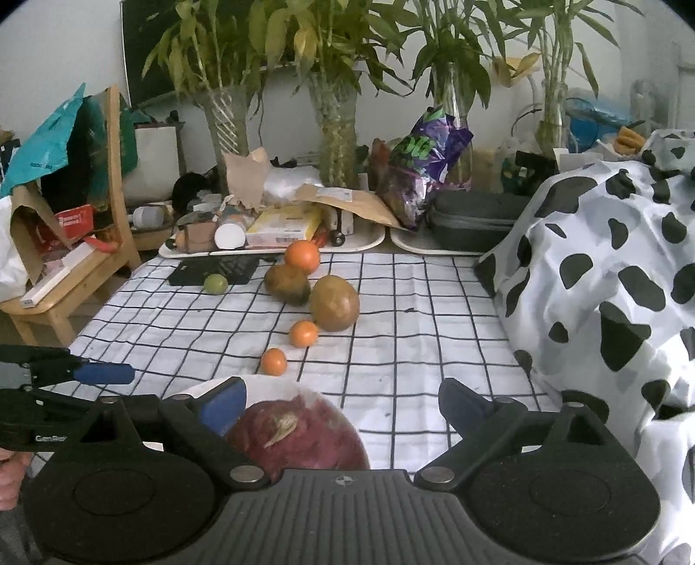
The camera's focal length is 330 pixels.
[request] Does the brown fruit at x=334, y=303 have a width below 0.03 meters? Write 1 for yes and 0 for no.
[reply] 0
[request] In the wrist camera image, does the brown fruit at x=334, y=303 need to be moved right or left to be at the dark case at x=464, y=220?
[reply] Right
